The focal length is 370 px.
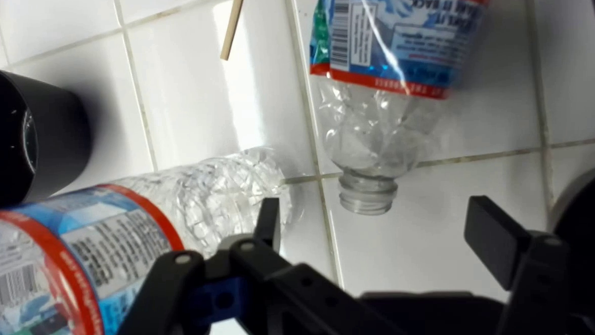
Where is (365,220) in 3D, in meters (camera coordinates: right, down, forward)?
(0.038, 0.030, 0.208)

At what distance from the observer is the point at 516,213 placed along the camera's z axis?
180 mm

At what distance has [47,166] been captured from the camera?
0.758 ft

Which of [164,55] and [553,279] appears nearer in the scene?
[553,279]

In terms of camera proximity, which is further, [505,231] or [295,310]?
[505,231]

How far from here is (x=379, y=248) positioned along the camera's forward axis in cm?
20.8

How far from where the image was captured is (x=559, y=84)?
0.165 m

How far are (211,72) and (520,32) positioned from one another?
0.544ft

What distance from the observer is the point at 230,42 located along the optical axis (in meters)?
0.219

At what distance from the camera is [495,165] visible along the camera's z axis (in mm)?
180

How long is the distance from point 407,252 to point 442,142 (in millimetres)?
63

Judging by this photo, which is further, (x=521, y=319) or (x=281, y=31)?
(x=281, y=31)

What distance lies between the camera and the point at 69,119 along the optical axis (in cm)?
24.8

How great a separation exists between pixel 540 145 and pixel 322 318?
0.149m

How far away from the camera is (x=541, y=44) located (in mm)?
165

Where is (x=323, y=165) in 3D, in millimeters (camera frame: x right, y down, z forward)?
(15, -1, 212)
